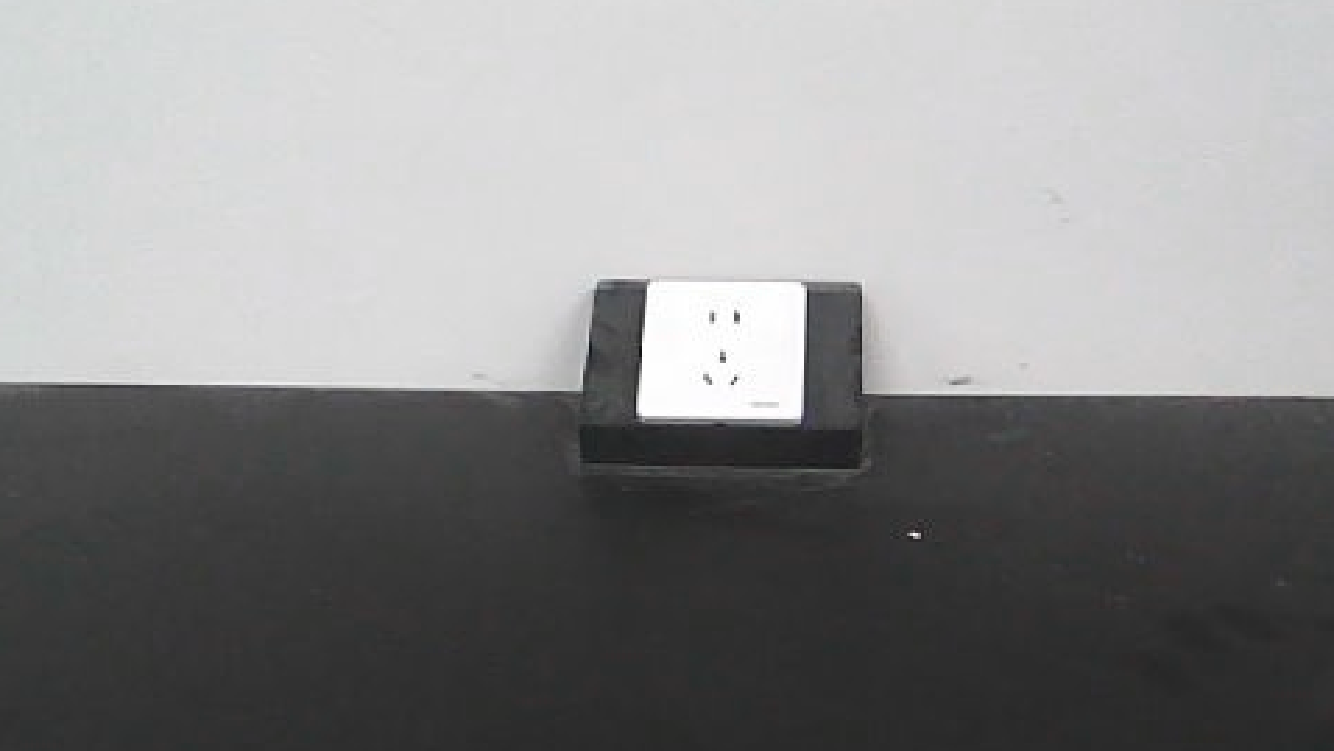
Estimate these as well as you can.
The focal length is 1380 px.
Is the wall socket at (724, 344) more than 2 in in width? True or false? Answer: true
